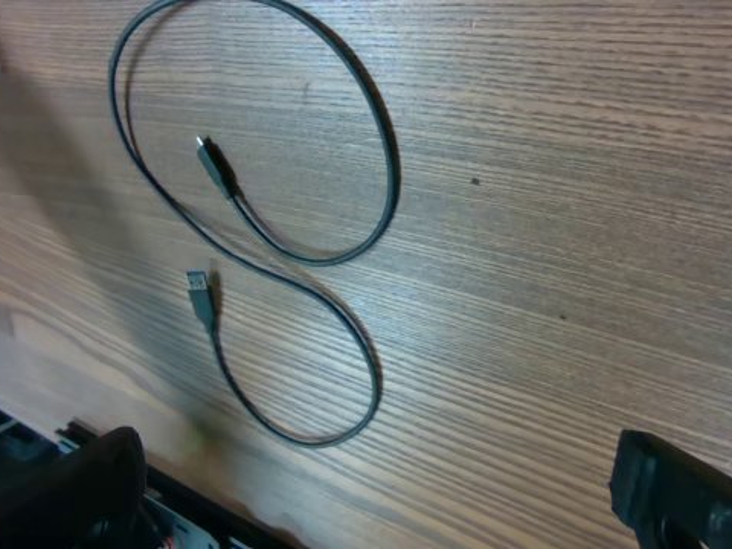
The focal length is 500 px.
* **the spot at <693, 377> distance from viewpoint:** 20 centimeters
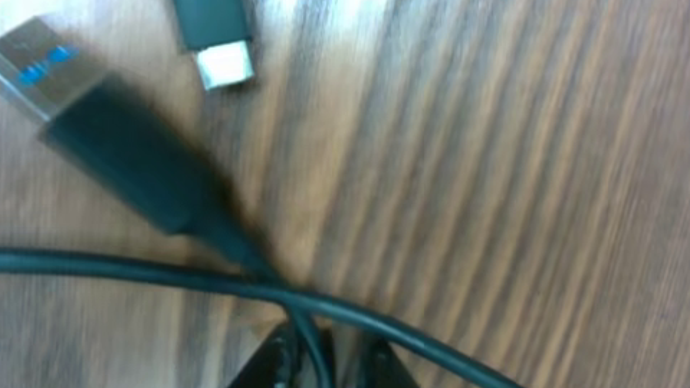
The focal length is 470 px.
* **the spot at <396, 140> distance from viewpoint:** 9 centimeters
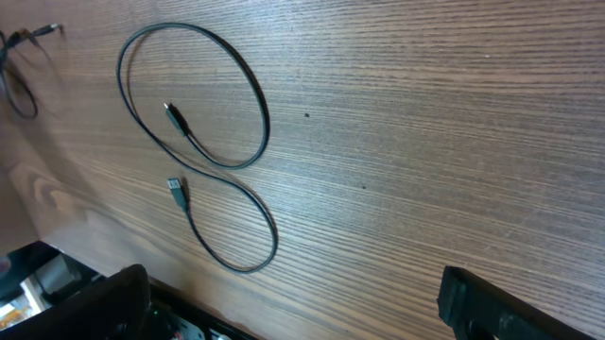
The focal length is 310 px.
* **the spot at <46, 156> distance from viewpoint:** 55 centimeters
